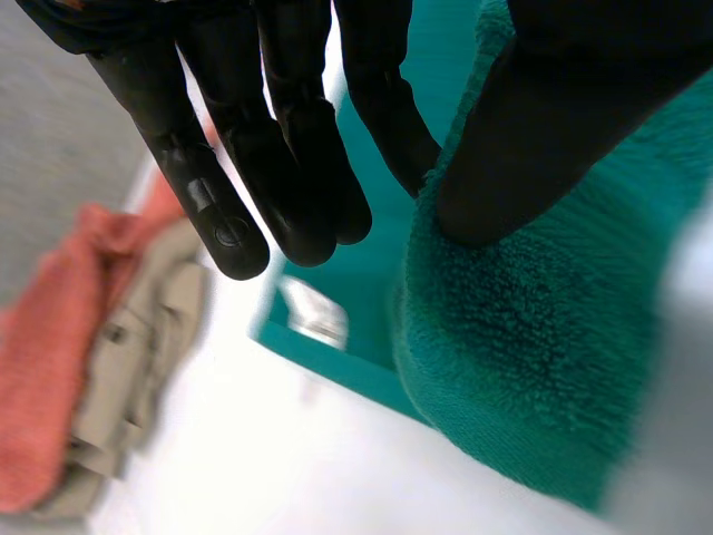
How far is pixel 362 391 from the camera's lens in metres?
0.24

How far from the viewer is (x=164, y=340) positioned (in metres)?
0.39

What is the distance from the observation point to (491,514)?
182 millimetres

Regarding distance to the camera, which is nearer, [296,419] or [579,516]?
[579,516]

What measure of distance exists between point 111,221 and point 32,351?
0.14m

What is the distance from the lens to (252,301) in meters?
0.35

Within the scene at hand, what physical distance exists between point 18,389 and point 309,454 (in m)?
0.31

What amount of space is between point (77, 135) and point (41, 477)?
480mm

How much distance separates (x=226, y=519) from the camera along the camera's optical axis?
291 mm

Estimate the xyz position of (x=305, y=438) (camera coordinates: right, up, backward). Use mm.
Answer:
(-31, -102, -265)

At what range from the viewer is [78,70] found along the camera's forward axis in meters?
0.62

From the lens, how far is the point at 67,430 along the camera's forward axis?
1.239ft

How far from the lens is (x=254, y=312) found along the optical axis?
342mm

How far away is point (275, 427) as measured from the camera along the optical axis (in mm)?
286

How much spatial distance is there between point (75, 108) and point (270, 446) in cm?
60.7

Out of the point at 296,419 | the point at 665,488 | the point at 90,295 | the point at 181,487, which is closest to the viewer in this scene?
the point at 665,488

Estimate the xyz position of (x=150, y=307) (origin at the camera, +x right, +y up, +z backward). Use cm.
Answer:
(-18.5, -3.2, -38.9)

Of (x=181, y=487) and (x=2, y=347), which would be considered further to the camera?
(x=2, y=347)

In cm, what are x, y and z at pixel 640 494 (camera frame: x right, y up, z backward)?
(9.9, -7.8, -15.1)

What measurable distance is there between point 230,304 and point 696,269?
316 mm

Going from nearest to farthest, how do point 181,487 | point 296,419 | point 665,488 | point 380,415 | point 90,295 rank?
point 665,488
point 380,415
point 296,419
point 181,487
point 90,295

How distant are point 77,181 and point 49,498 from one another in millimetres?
450

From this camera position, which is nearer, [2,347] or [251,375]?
[251,375]
